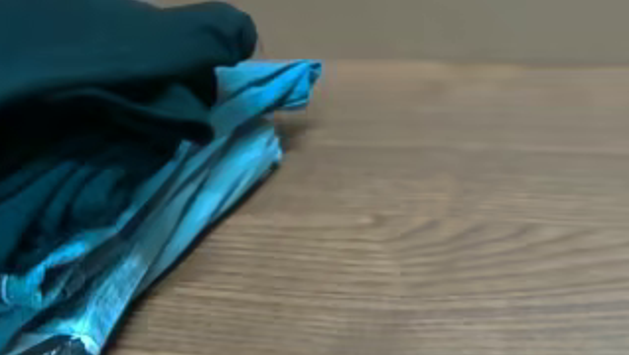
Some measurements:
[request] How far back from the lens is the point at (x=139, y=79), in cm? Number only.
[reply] 30.5
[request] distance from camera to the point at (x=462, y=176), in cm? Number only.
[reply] 43.8
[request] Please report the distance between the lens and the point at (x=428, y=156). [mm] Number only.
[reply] 466
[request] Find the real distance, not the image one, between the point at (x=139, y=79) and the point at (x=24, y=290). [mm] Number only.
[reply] 101
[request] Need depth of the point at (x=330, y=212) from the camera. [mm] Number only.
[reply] 419
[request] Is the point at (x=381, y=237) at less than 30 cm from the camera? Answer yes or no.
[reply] no
